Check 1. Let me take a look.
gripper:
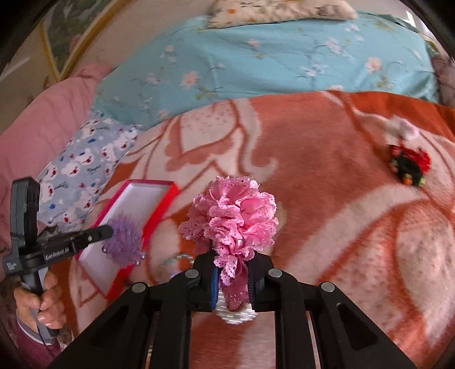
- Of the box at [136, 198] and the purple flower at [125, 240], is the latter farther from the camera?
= No.
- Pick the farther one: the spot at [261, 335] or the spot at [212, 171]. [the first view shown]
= spot at [212, 171]
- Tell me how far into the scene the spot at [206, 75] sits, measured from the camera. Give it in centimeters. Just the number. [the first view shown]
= 43.4
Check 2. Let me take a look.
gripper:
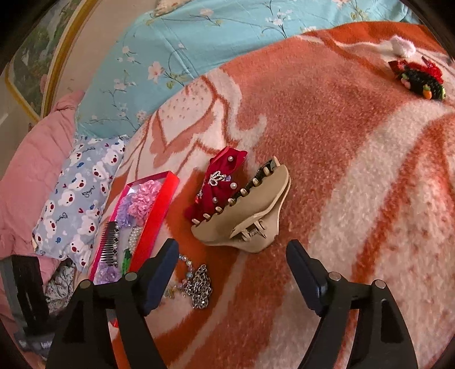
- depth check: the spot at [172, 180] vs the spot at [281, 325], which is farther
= spot at [172, 180]
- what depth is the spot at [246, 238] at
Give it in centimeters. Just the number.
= 14.5
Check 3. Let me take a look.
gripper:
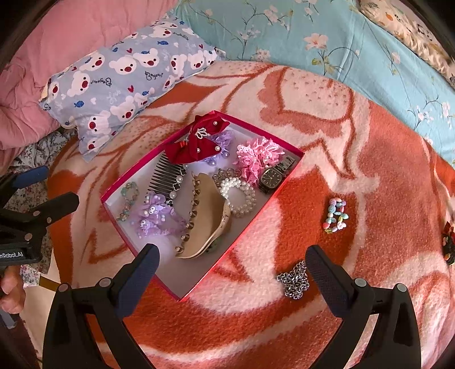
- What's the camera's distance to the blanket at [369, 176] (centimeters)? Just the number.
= 26.8
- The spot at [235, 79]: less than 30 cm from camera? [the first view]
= No.
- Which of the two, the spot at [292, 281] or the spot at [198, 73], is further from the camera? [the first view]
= spot at [198, 73]
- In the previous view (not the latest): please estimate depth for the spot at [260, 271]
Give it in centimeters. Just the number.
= 13.5
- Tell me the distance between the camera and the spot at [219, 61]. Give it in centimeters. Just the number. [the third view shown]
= 47.5
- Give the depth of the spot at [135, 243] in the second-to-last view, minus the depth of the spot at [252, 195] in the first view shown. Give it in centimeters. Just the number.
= 15.4
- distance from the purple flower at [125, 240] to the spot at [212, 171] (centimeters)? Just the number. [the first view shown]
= 24.4
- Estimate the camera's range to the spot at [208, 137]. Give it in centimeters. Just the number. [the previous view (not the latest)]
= 33.1
